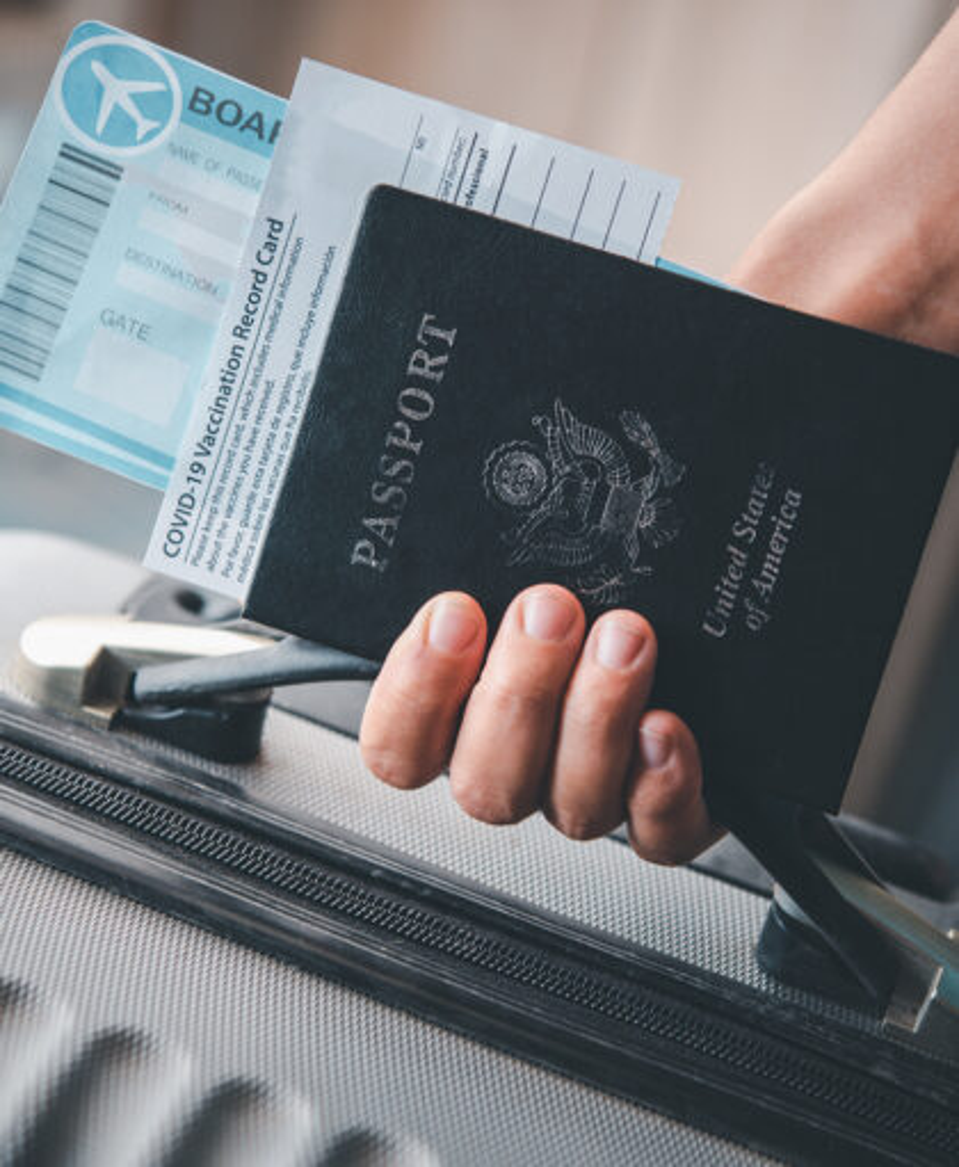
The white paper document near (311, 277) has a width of three inches.
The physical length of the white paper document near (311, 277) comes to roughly four inches.
